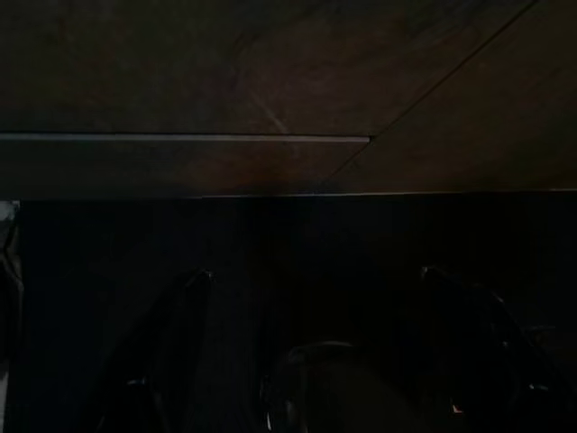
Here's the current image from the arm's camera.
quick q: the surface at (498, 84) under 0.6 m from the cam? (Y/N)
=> Y
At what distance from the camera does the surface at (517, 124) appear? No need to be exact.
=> ~0.35 m
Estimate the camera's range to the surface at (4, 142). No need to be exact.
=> ~0.30 m
